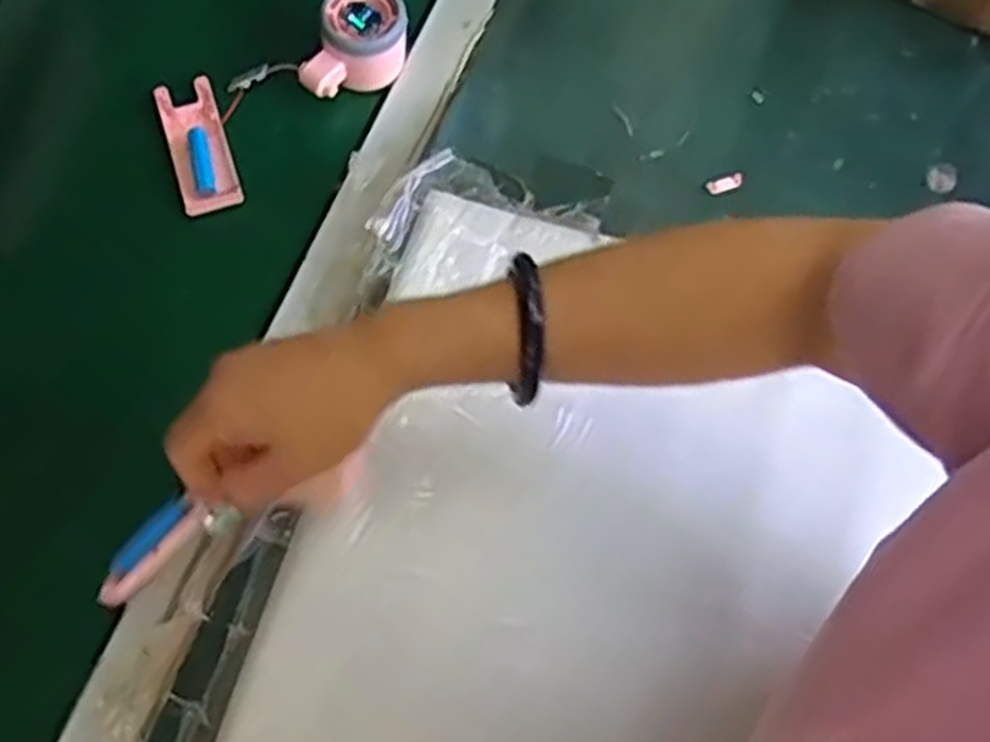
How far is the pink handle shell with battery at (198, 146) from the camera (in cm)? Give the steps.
Opposite edges: (197, 76), (232, 207)
True size ≈ 9.5 cm
Apparent size = √((232 - 197)² + (207 - 76)²) = 136 px
Focal length ≈ 940 px
Distance = focal length · true size / apparent size = 940 · 9.5 / 136 = 65.7 cm
